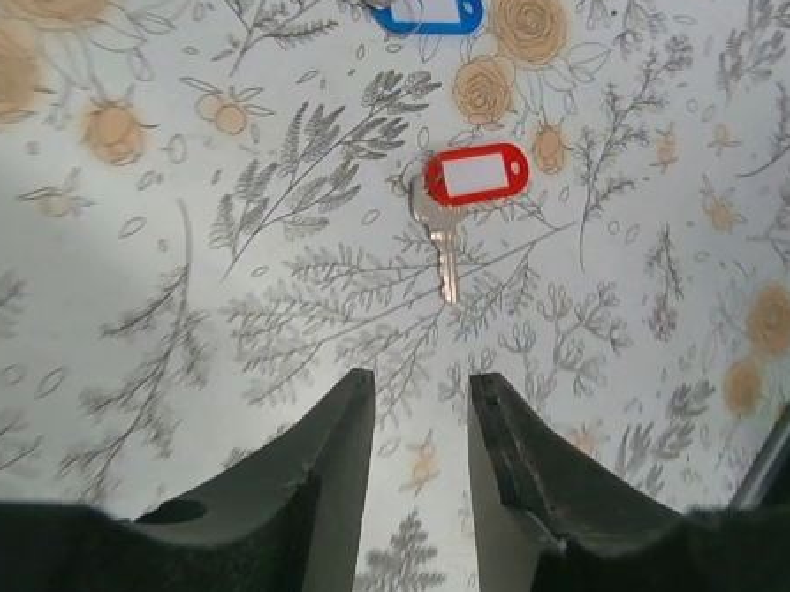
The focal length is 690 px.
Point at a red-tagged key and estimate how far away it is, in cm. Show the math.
Pixel: (474, 175)
Edges: (472, 147), (481, 201)
Size in pixels = sqrt((481 - 472)^2 + (201 - 147)^2) = 55 px
Physical size ≈ 2.2 cm
Depth = focal length * physical size / size in pixels = 690 * 2.2 / 55 = 27.6 cm
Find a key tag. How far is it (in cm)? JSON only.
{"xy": [439, 7], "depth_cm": 27.5}
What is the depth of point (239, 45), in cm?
24.3
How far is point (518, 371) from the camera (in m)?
0.29
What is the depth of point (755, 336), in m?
0.36
